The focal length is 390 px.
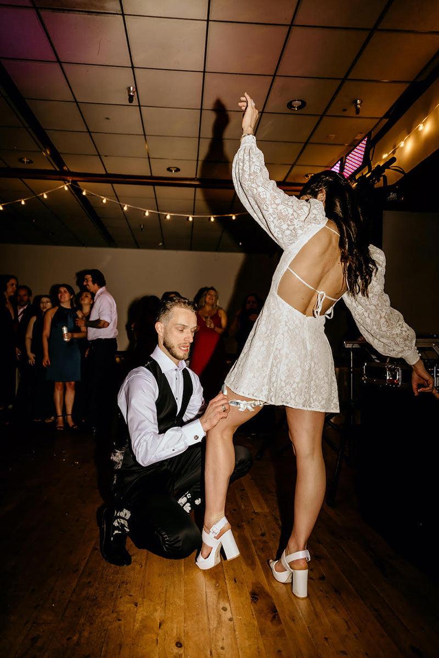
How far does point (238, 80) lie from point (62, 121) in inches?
78.0

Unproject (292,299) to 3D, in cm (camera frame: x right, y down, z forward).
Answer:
(24, -10, 131)

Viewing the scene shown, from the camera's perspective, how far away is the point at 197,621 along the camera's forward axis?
4.17ft

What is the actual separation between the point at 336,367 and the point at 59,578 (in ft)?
13.4

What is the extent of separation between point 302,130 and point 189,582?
170 inches

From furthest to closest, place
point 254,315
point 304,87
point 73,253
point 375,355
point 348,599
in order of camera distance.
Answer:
point 73,253, point 254,315, point 304,87, point 375,355, point 348,599

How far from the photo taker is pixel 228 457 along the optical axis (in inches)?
55.9

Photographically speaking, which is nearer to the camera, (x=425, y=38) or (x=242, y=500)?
(x=242, y=500)

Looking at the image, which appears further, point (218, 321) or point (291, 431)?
point (218, 321)

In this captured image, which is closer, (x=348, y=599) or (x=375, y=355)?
(x=348, y=599)

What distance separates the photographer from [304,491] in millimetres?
1382

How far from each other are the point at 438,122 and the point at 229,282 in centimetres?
537

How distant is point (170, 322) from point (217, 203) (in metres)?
4.71

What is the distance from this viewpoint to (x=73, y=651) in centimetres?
112

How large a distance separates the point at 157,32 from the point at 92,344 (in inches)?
116

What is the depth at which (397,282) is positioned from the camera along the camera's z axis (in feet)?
15.8

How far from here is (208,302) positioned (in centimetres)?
471

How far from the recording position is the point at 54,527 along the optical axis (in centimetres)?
195

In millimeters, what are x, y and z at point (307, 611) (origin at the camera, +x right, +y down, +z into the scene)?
(301, 966, 1331)

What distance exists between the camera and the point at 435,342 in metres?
1.76

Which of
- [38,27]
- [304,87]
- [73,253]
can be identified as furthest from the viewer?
[73,253]

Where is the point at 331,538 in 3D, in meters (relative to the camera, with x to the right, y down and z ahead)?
(0.54, 1.01, 1.89)

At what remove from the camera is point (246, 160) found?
1233 mm
